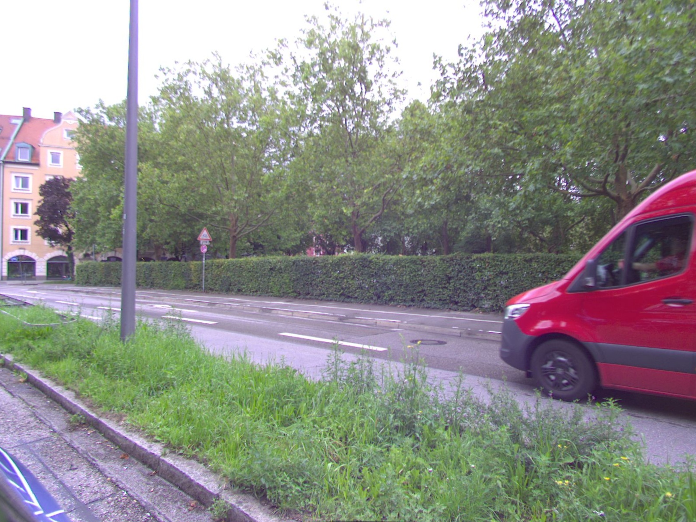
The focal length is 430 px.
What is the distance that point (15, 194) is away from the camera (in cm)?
6107

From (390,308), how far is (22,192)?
66.0 meters

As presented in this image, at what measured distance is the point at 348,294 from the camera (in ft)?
58.0

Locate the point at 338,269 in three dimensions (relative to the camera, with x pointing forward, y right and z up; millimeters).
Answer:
(18079, -396, -356)

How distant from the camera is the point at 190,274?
86.6ft

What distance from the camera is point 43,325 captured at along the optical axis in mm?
8504

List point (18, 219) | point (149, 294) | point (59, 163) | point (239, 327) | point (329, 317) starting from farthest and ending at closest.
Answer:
point (59, 163), point (18, 219), point (149, 294), point (329, 317), point (239, 327)

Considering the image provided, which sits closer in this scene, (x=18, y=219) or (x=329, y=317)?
(x=329, y=317)

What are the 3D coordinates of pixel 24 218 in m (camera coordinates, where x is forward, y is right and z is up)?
(61.40, -44.40, 5.65)

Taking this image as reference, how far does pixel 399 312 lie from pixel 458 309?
6.40ft

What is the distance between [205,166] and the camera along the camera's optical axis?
2659 centimetres

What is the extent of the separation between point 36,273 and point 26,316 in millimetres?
64028

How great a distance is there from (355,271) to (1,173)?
2569 inches

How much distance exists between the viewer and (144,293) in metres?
27.0

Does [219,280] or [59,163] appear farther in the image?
[59,163]

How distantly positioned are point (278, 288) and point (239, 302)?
202cm

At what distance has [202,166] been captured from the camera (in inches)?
1051

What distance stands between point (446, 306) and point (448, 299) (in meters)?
0.25

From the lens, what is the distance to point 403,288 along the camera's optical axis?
620 inches

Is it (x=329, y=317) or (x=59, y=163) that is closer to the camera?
(x=329, y=317)

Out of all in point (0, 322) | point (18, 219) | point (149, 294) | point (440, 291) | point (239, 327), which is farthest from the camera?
point (18, 219)

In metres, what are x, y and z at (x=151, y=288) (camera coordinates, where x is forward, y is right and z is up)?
(30.60, -13.57, -1.83)

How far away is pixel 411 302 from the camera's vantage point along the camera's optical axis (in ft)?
51.4
